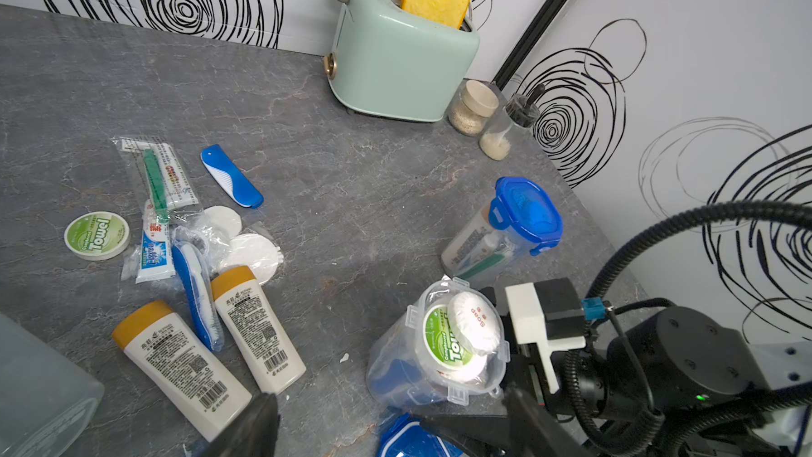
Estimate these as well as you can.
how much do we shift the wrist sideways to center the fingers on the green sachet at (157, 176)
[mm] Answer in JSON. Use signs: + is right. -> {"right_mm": -243}
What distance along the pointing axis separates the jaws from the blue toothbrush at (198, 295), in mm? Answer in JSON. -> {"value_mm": 165}
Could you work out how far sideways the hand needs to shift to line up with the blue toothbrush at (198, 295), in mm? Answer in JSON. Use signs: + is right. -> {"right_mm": -178}
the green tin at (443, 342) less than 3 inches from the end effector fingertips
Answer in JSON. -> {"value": false}
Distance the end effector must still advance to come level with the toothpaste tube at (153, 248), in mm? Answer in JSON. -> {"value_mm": 184}
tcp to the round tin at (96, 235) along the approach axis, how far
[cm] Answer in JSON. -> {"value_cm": 19.0}
